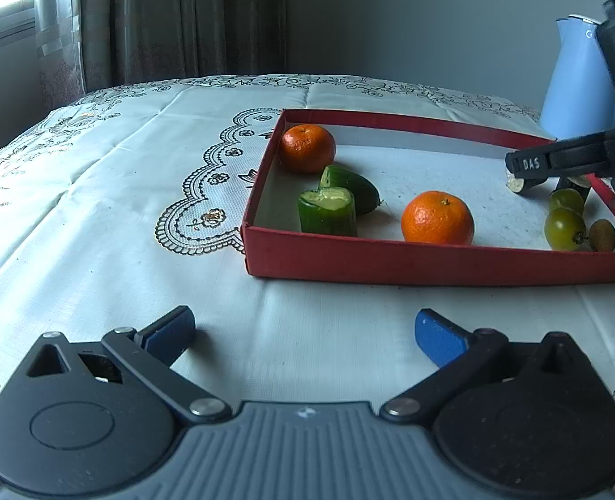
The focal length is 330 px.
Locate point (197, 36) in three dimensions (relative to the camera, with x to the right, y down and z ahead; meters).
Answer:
(-0.311, -0.592, 0.765)

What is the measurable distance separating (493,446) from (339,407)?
0.105ft

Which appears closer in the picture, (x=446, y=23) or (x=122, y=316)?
(x=122, y=316)

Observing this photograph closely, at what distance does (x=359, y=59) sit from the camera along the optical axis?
1075mm

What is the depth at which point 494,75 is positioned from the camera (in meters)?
0.91

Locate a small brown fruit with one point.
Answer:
(603, 235)

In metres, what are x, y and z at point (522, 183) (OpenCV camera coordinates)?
(0.188, -0.055, 0.245)

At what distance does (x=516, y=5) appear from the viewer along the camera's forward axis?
2.359 ft

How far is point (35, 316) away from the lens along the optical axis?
0.471 feet

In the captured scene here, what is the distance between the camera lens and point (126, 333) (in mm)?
94

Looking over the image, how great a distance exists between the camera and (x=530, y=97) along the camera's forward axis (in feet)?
2.95

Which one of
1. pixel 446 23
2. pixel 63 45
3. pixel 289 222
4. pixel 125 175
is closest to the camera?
pixel 289 222

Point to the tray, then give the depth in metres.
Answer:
(405, 260), 0.161 metres

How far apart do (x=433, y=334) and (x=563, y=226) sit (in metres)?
0.15

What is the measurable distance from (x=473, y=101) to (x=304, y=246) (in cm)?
54.5

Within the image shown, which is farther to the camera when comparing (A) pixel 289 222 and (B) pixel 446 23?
(B) pixel 446 23

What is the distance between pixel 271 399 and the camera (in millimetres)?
129

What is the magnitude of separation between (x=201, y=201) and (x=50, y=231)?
0.13 meters

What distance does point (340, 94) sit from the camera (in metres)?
0.46
